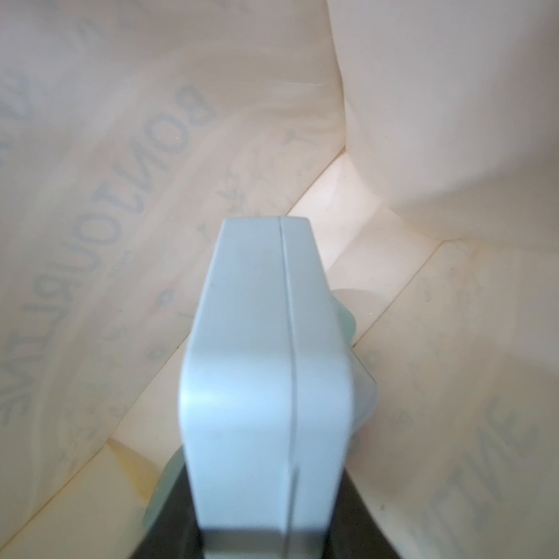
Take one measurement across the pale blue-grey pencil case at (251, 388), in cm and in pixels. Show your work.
Physical span ~ 3.1 cm
Opposite edges: (179, 388), (354, 388)
Span in the image = 354 - 179 = 175 px
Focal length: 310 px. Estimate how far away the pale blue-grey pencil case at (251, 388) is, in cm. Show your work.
Depth = focal length * physical span / span in the image = 310 * 3.1 / 175 = 5.5 cm
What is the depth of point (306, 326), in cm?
6.5
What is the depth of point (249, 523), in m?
0.068
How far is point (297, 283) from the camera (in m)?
0.077
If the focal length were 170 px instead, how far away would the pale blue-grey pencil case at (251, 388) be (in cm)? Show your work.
Depth = focal length * physical span / span in the image = 170 * 3.1 / 175 = 3.0 cm
